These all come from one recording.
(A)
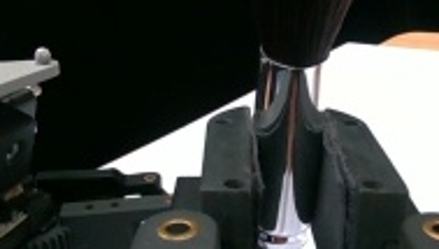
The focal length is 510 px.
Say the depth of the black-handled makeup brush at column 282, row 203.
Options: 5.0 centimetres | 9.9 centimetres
9.9 centimetres
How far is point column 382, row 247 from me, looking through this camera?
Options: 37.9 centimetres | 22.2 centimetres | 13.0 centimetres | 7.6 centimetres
7.6 centimetres
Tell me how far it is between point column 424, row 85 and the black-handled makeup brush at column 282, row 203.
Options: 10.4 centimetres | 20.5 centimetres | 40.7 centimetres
40.7 centimetres
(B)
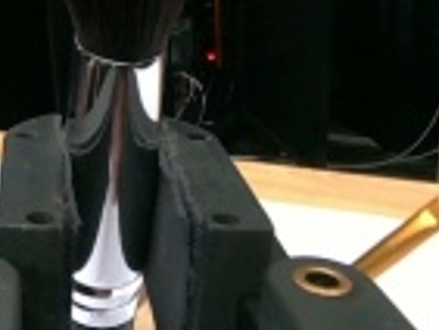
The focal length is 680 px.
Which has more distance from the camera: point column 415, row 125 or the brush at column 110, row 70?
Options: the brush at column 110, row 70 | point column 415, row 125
point column 415, row 125
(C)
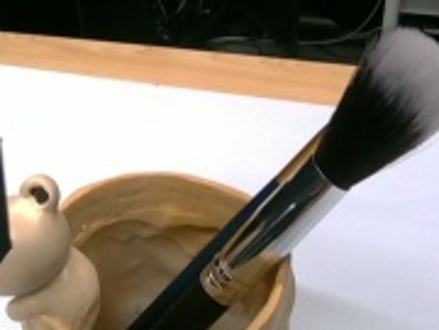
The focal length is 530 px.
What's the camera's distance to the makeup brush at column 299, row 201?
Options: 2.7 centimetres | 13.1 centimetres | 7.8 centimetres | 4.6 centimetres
13.1 centimetres
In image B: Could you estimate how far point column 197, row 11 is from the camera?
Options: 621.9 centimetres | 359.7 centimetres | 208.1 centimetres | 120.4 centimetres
208.1 centimetres
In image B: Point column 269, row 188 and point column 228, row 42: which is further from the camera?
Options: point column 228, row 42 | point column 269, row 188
point column 228, row 42
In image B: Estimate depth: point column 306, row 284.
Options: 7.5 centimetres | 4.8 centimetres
7.5 centimetres
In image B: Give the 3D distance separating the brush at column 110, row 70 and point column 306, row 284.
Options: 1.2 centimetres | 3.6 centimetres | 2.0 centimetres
3.6 centimetres
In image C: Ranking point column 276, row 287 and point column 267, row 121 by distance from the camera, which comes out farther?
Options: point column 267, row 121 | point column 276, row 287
point column 267, row 121
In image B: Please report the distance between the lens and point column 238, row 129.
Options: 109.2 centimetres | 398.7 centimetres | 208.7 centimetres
208.7 centimetres
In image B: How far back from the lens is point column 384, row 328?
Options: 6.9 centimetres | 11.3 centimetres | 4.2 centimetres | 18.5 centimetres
6.9 centimetres
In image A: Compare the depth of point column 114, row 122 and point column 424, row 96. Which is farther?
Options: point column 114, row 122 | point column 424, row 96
point column 114, row 122
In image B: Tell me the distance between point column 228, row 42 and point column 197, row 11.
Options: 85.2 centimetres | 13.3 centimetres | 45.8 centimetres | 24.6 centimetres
13.3 centimetres
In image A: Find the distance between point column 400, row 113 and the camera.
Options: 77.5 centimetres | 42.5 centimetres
42.5 centimetres
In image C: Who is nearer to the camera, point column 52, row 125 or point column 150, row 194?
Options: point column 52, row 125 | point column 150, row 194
point column 150, row 194
